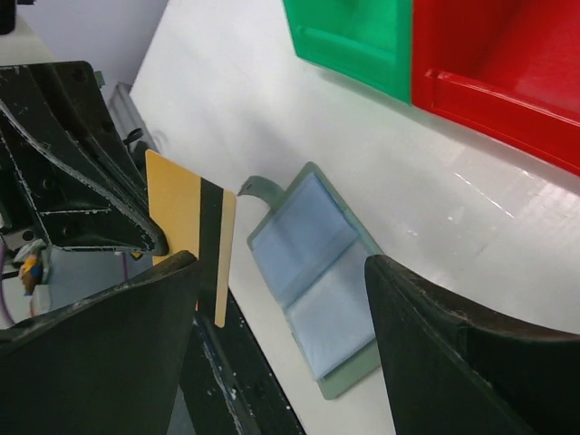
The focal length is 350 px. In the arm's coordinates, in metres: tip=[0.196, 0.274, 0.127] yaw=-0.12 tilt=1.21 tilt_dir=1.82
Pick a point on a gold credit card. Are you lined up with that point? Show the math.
Gold credit card: pixel (192, 208)
Spot straight below the gripper: (407, 273)
Gap right in the picture ~ -0.029 m
Gap up in the picture ~ 0.025 m
Picture right, in the arm's axes = (cos(yaw), sin(yaw)) = (cos(-0.12), sin(-0.12)) = (0.993, -0.120)
Picture up, in the arm's axes = (-sin(yaw), cos(yaw)) = (0.120, 0.993)
Move = gap right * picture right + gap up * picture up = -0.029 * (0.993, -0.120) + 0.025 * (0.120, 0.993) = (-0.026, 0.028) m
Goal = tip + move = (0.196, 0.274) + (-0.026, 0.028) = (0.170, 0.302) m
Distance to move = sqrt((-0.026)**2 + 0.028**2) = 0.038 m
Lined up (within 0.02 m)? 0.038 >= 0.02, so no
